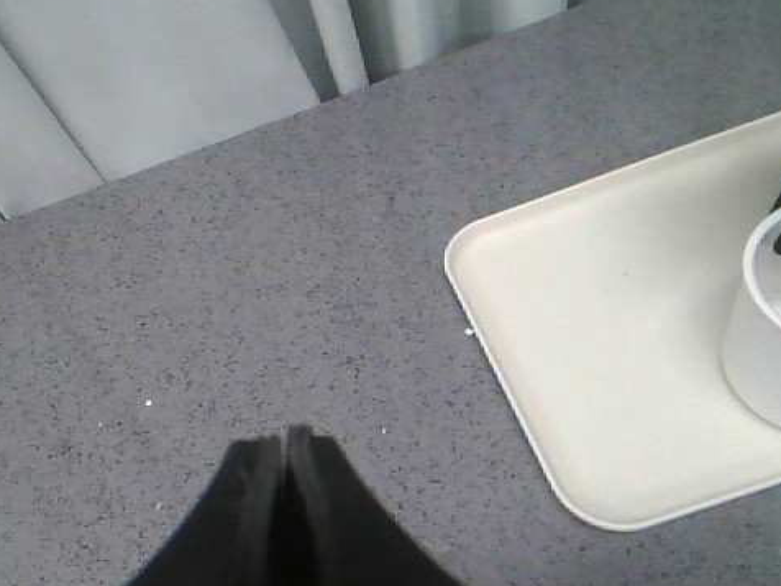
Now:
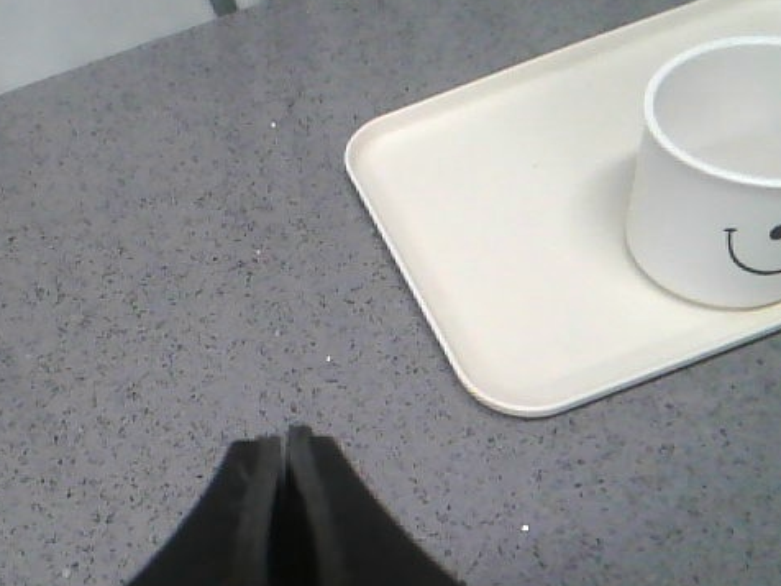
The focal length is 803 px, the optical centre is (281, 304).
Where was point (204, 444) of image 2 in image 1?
hidden
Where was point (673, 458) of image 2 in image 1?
[750, 577]
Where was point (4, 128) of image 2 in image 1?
[130, 212]
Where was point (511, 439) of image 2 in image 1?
[600, 549]
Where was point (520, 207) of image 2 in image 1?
[611, 317]
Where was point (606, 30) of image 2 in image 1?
[696, 130]
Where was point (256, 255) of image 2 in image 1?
[363, 351]
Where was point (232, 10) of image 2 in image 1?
[334, 96]
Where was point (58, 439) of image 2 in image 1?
hidden
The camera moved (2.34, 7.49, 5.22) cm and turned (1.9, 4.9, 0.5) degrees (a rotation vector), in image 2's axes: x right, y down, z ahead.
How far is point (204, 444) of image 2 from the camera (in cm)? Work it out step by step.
In image 1: hidden, so can't triangulate
Depth by eye ≈ 39.4 cm
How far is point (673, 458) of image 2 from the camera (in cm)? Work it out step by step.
In image 1: (750, 577)
Lens distortion: small
Corrected for the turn = (750, 577) rotated by (-1.9, -4.9, -0.5) degrees = (669, 590)
Shift in y = 590 - 458 = 132 px
Pixels from centre = 590 - 304 = 286 px
Depth = (focal length · move down - pixels from centre · move ahead) / shift = (803 · 7.49 - 286 · 5.22) / 132 = (6014.47 - 1492.92) / 132 = 4521.55 / 132 = 34.3 cm
